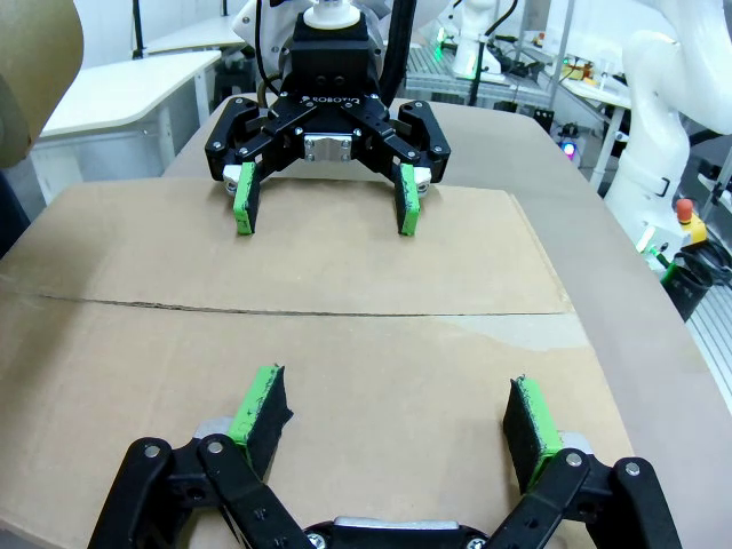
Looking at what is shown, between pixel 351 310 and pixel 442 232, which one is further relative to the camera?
pixel 442 232

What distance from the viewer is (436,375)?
155mm

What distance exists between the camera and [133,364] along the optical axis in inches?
5.84

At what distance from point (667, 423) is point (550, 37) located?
171.8 centimetres

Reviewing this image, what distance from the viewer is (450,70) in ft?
5.01

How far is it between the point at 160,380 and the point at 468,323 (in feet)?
0.45

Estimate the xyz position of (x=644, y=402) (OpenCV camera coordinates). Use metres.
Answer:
(0.228, 0.099, 0.277)

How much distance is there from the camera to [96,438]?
0.12m

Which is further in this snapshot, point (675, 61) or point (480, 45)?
point (480, 45)

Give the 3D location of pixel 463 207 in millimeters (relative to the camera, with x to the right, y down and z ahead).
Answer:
(63, -48, 261)

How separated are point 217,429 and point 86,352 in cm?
8.9

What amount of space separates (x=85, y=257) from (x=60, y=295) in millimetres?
30

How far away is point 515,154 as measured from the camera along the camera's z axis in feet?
1.91

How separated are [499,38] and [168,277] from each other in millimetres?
2568

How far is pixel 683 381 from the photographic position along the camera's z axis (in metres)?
0.29

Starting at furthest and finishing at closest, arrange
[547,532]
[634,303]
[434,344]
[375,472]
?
[634,303]
[434,344]
[375,472]
[547,532]

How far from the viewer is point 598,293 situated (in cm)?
37.0

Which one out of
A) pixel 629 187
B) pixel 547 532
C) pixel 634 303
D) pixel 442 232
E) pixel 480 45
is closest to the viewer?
pixel 547 532

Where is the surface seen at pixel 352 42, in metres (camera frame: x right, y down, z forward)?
(-0.009, -0.150, 0.232)

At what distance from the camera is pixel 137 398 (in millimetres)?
137

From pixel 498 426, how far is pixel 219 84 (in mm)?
2847

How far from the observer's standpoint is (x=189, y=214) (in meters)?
0.24
